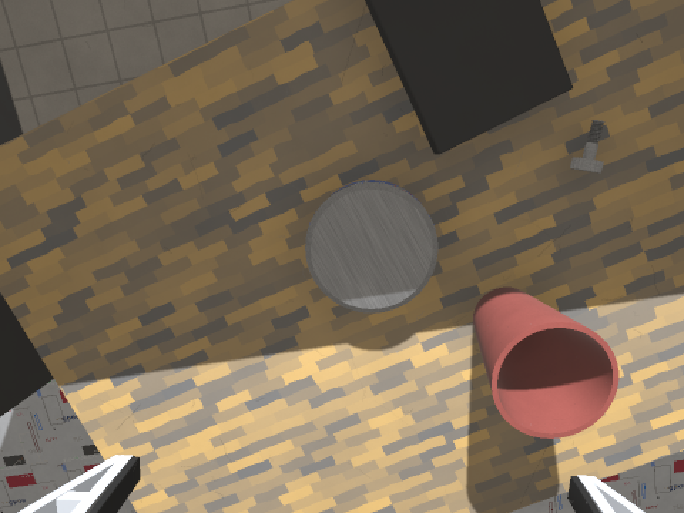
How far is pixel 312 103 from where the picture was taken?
338mm

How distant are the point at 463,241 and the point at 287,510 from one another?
25.4 centimetres

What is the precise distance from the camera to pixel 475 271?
354 mm

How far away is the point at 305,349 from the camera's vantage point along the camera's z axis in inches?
14.72

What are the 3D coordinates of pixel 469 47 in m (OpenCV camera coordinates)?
(0.075, -0.122, 0.297)

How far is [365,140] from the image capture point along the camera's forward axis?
1.118 ft

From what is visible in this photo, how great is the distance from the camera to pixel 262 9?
12.97 inches

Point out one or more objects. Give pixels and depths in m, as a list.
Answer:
- can (371, 247): 0.320 m
- cup (543, 365): 0.321 m
- bolt (590, 150): 0.320 m
- box (458, 24): 0.295 m

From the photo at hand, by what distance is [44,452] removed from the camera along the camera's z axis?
1454mm

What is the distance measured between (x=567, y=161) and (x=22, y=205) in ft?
1.232

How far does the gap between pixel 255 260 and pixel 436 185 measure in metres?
0.136

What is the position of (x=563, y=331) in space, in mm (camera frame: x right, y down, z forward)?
(137, 46, 307)

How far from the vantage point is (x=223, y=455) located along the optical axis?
39.6cm

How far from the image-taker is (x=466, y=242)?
0.350 metres

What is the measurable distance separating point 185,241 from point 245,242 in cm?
4.2
